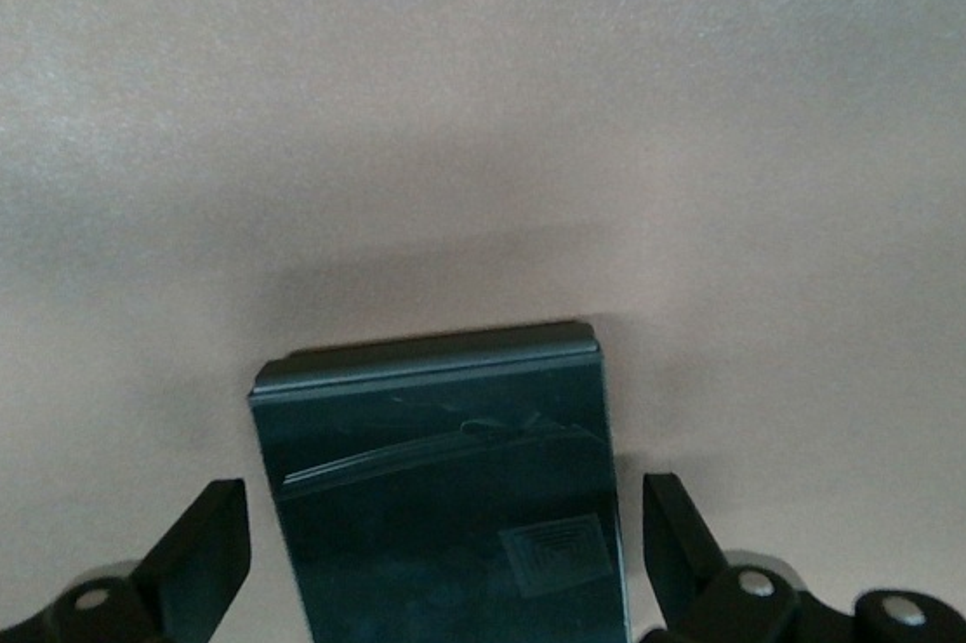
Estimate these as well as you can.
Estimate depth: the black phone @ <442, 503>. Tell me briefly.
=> About 13 centimeters from the camera.
